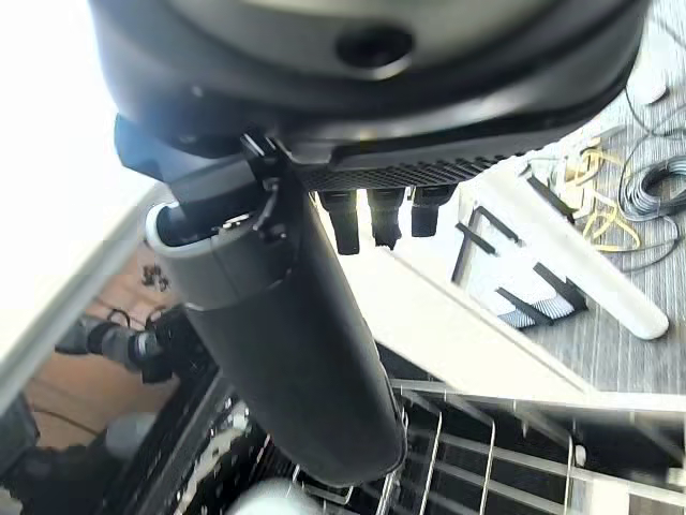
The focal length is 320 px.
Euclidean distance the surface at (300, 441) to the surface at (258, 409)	14mm
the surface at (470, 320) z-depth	407mm
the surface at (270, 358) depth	68mm
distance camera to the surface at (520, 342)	443mm
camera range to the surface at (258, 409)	76mm
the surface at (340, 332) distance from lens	73mm
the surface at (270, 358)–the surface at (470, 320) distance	385mm
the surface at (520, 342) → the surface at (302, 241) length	467mm
